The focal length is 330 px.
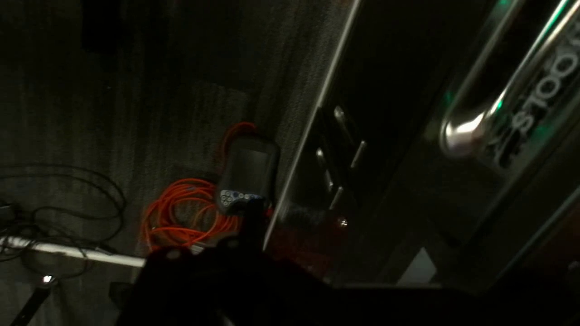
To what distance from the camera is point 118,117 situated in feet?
3.24

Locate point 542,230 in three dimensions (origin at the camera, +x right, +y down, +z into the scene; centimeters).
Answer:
(15.1, 4.0, 20.1)

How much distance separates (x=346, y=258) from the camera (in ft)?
1.60

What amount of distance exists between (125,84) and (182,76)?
0.16 meters

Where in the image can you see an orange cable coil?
(181, 213)

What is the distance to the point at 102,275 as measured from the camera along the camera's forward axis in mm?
1309

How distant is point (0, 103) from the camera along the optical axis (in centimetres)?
94.0

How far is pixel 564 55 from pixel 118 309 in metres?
1.67

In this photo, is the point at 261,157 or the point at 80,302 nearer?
the point at 261,157

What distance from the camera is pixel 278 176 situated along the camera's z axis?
1140 millimetres

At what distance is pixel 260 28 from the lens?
89.5cm

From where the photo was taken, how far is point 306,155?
84.8 centimetres

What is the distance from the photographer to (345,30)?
0.76 meters

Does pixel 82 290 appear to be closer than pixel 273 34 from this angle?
No

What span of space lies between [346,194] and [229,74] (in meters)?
0.58

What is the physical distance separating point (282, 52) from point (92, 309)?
1334 millimetres

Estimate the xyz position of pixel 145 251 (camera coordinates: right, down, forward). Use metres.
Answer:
(-0.560, 0.337, 1.279)
